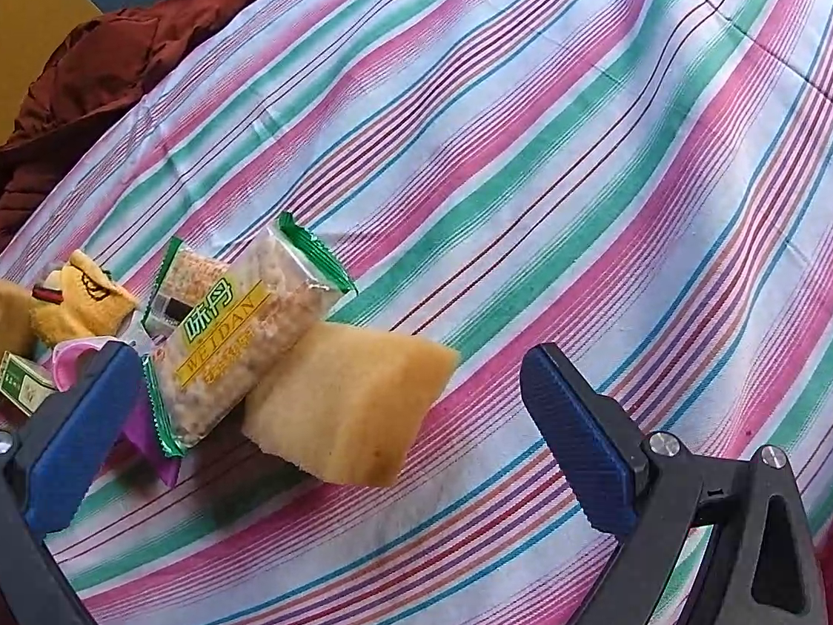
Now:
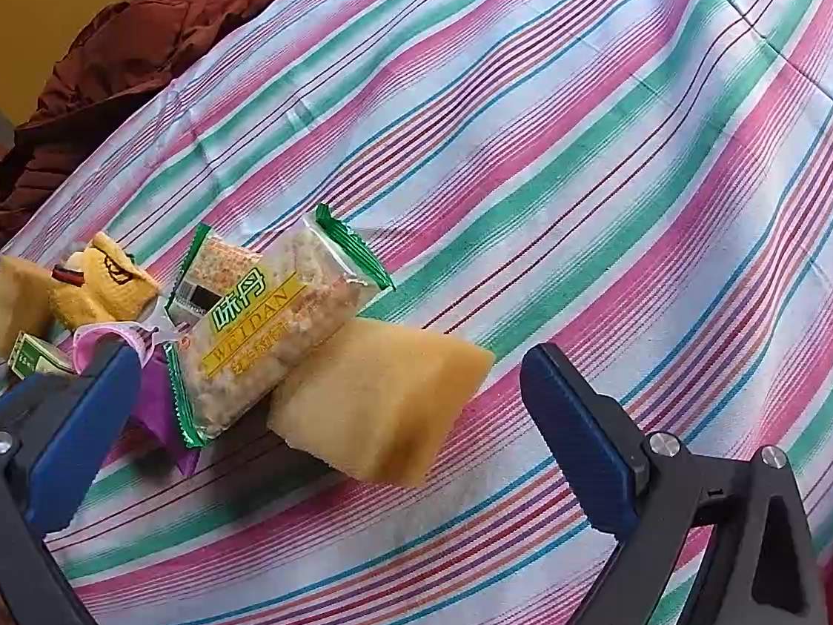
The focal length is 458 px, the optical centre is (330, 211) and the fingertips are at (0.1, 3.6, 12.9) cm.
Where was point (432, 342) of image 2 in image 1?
[395, 342]
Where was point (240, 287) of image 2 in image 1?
[209, 297]
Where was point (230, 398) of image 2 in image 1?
[204, 407]
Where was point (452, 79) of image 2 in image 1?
[413, 81]
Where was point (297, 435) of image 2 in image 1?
[269, 440]
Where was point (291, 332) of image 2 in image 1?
[258, 340]
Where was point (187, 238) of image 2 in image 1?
[161, 252]
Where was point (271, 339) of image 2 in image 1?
[239, 347]
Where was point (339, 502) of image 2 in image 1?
[318, 505]
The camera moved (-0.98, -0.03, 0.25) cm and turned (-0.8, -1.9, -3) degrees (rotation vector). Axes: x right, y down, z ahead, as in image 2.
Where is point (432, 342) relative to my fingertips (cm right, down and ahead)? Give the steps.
In image 1: (395, 342)
Lens distortion: too large to triangulate
Estimated depth ≈ 14.6 cm
Right of the camera ≈ 3.4 cm
Down from the camera ≈ 4.4 cm
From the fingertips = (right, down, depth) - fingertips = (3.4, 4.4, 14.6) - (0.1, 3.6, 12.9) = (3.3, 0.8, 1.7) cm
Between the fingers? maybe
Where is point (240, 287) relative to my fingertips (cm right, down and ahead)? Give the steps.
In image 1: (209, 297)
Lens distortion: too large to triangulate
Estimated depth ≈ 19.5 cm
Right of the camera = (x - centre x) · depth / focal length = (240 - 330) · 19.5 / 458 = -3.8 cm
Down from the camera = (y - centre y) · depth / focal length = (287 - 211) · 19.5 / 458 = 3.2 cm
From the fingertips = (right, down, depth) - fingertips = (-3.8, 3.2, 19.5) - (0.1, 3.6, 12.9) = (-3.9, -0.4, 6.6) cm
Between the fingers? no
